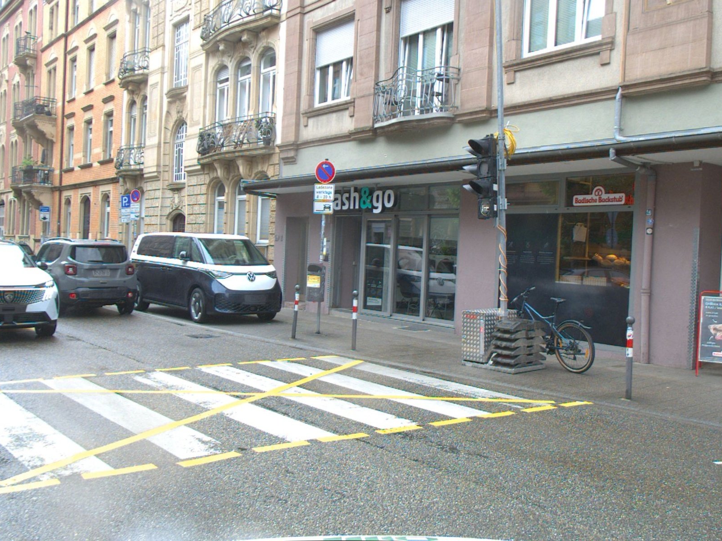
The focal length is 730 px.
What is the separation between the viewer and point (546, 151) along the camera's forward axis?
11557 millimetres

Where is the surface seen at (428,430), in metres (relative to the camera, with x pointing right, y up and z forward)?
(0.62, -1.41, 6.75)

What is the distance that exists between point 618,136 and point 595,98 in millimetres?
902

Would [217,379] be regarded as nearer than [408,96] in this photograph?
Yes

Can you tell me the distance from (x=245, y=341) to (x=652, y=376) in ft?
22.0

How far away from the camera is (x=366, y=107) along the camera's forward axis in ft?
56.2

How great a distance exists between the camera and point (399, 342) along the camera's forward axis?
43.8 ft

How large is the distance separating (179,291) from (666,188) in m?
10.4

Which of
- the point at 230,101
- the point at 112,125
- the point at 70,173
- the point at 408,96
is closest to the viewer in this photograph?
the point at 408,96

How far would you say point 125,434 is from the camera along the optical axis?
6.26 metres

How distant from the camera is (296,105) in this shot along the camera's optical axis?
19.6 metres

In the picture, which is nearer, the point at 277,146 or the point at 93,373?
the point at 93,373

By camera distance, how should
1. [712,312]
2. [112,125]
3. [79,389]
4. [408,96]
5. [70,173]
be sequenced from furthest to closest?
[70,173] → [112,125] → [408,96] → [712,312] → [79,389]

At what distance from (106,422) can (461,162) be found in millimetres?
8236

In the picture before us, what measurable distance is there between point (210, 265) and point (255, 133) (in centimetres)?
713

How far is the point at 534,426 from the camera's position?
7023 millimetres

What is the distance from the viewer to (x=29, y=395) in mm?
7864

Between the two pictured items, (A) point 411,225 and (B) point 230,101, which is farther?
(B) point 230,101

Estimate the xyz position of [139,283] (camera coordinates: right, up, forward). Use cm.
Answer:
(-502, -28, 1640)

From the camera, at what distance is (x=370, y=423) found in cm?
689

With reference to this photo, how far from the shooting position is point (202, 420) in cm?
679

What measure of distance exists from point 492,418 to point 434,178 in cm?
796

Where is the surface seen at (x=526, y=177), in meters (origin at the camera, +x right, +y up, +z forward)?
(3.02, 1.61, 13.36)
